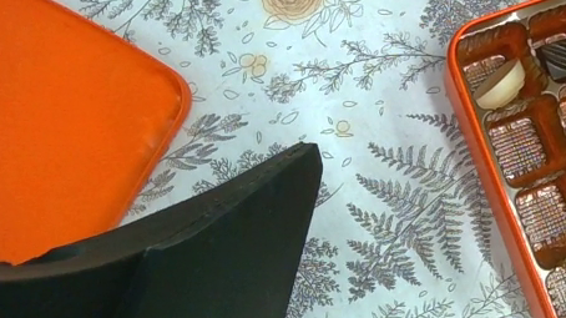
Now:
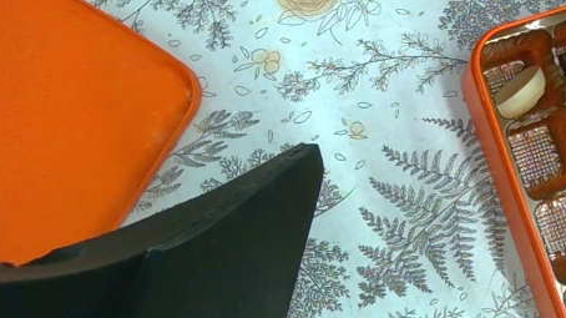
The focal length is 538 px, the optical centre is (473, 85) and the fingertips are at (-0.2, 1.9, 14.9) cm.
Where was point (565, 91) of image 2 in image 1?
[542, 81]
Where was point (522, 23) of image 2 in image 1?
[497, 15]
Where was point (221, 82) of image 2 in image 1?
[210, 87]
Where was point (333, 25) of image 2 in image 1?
[317, 28]
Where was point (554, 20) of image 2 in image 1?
[528, 12]
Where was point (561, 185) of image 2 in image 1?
[543, 174]
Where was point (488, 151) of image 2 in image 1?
[470, 144]
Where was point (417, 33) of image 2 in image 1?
[399, 32]
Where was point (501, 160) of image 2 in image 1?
[481, 151]
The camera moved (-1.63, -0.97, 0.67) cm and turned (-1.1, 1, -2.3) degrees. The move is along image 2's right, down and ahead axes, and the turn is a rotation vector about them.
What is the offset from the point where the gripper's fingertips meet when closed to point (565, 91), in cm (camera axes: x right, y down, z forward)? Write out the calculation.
In image 1: (542, 81)
Lens distortion: small
With the camera's turn undone = (542, 81) rotated by (1.1, -1, 2.3) degrees = (533, 73)
Shift in x = 533 - 565 = -32 px
Pixels from centre = 533 - 473 = 60 px
Depth = (focal length * move right - pixels from centre * move ahead) / shift = (538 * (-1.63) - 60 * 0.67) / (-32) = (-876.94 - 40.2) / (-32) = -917.14 / (-32) = 28.7 cm
Right of the camera = (x - centre x) * depth / focal length = (565 - 473) * 28.7 / 538 = 4.9 cm
Down from the camera = (y - centre y) * depth / focal length = (91 - 85) * 28.7 / 538 = 0.3 cm
From the fingertips = (right, down, depth) - fingertips = (4.9, 0.3, 28.7) - (-0.2, 1.9, 14.9) = (5.1, -1.6, 13.8) cm
Between the fingers? no
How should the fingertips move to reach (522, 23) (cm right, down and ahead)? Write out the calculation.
In image 1: (497, 15)
Lens distortion: small
With the camera's turn undone = (497, 15) rotated by (1.1, -1, 2.3) degrees = (491, 5)
Shift in x = 491 - 522 = -31 px
Pixels from centre = 491 - 473 = 18 px
Depth = (focal length * move right - pixels from centre * move ahead) / shift = (538 * (-1.63) - 18 * 0.67) / (-31) = (-876.94 - 12.06) / (-31) = -889 / (-31) = 28.7 cm
Right of the camera = (x - centre x) * depth / focal length = (522 - 473) * 28.7 / 538 = 2.6 cm
Down from the camera = (y - centre y) * depth / focal length = (23 - 85) * 28.7 / 538 = -3.3 cm
From the fingertips = (right, down, depth) - fingertips = (2.6, -3.3, 28.7) - (-0.2, 1.9, 14.9) = (2.8, -5.2, 13.8) cm
Between the fingers? no
